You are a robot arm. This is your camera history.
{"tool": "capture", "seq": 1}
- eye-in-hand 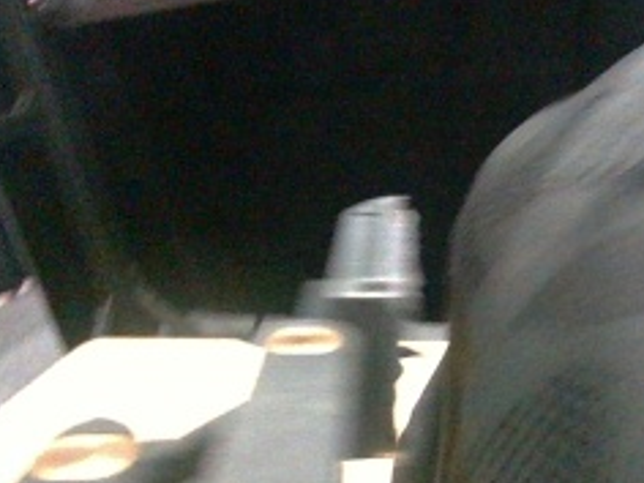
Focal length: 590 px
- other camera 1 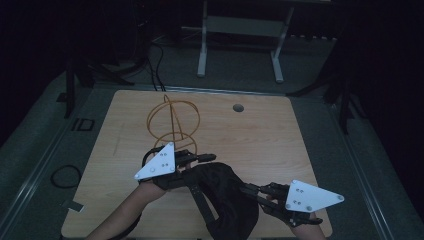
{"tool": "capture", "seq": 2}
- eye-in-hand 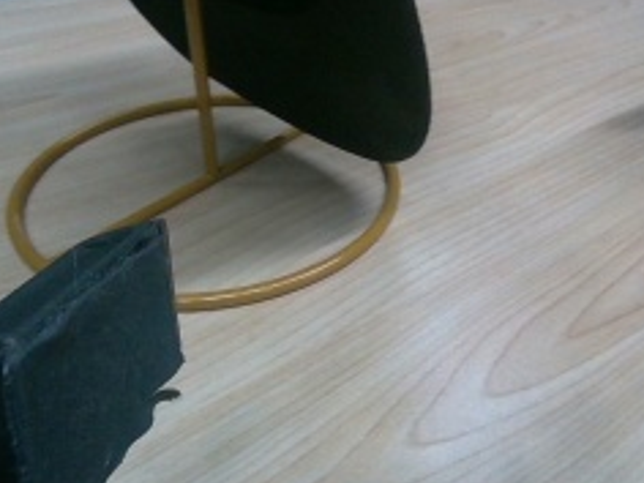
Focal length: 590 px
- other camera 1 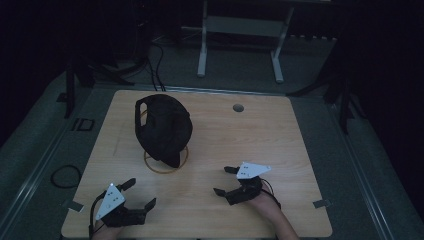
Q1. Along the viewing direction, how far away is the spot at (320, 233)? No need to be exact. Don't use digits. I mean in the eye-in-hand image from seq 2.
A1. twenty-three centimetres

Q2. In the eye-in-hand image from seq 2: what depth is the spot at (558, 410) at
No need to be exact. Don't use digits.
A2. sixteen centimetres

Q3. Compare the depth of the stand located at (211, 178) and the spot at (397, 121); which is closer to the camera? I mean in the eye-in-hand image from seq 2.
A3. the spot at (397, 121)

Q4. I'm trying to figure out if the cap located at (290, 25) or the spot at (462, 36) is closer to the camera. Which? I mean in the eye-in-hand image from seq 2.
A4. the cap located at (290, 25)

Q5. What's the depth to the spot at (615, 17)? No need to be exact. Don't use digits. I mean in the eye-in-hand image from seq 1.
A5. eighty-six centimetres

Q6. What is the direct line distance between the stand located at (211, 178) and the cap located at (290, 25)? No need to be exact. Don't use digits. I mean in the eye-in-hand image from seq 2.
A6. nine centimetres

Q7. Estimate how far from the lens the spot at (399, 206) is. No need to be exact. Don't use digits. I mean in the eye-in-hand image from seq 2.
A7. twenty-five centimetres

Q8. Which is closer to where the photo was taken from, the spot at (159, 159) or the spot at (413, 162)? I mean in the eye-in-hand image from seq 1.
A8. the spot at (413, 162)

